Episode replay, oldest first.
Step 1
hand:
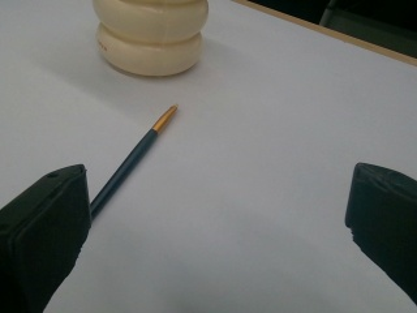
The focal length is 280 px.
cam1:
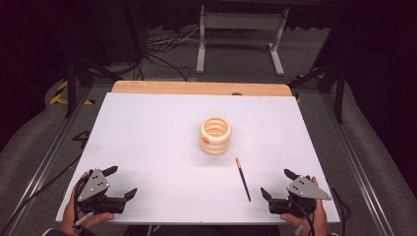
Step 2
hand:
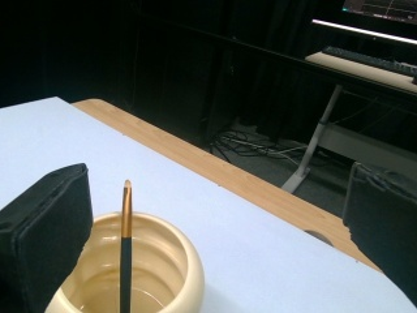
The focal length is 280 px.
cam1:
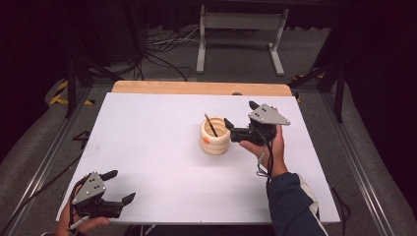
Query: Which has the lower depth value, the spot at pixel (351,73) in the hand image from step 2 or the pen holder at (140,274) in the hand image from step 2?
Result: pen holder at (140,274) in the hand image from step 2
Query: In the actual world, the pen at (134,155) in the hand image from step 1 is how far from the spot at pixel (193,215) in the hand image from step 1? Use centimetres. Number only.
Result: 5.7
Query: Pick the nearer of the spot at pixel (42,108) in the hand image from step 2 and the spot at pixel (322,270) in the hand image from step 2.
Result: spot at pixel (322,270) in the hand image from step 2
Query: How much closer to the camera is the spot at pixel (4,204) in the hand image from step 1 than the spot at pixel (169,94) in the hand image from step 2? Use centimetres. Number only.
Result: 152.0
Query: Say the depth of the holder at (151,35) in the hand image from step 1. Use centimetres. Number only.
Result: 23.1
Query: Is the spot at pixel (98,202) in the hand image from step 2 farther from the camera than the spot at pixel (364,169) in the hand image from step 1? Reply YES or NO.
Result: YES
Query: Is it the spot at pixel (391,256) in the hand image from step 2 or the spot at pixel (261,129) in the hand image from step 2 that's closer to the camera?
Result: spot at pixel (391,256) in the hand image from step 2
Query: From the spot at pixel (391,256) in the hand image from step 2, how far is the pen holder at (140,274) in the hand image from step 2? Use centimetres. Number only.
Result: 21.0
